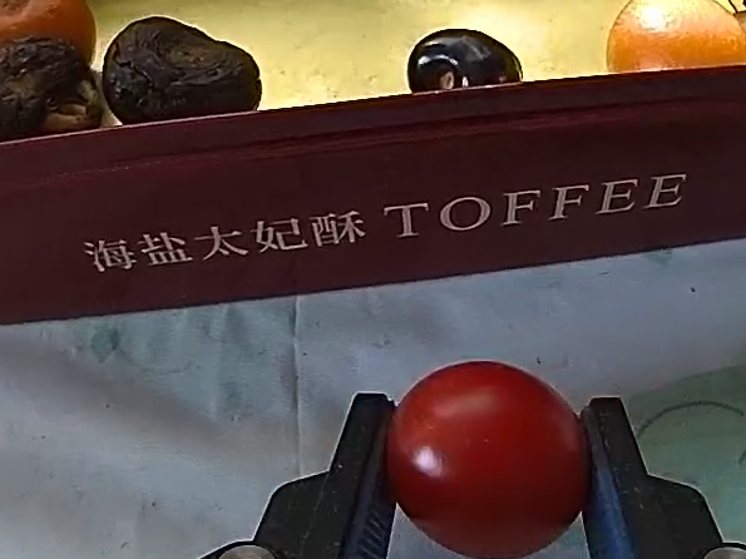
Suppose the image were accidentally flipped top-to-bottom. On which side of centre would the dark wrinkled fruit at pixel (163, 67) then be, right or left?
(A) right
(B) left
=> B
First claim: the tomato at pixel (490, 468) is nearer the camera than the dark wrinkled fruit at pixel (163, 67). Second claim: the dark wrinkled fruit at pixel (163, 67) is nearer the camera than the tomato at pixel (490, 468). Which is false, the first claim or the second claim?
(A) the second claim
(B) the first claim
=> A
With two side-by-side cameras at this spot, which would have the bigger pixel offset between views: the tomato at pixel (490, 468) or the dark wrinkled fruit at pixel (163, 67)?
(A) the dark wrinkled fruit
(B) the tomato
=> B
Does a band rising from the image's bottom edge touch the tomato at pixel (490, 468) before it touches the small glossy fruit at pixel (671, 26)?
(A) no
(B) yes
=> B
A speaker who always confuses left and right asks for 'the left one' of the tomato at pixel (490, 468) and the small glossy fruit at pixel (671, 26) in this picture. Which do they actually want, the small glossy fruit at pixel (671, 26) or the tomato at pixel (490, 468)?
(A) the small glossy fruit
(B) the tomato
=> A
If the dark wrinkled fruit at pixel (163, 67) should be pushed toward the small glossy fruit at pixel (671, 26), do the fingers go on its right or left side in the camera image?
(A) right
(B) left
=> B
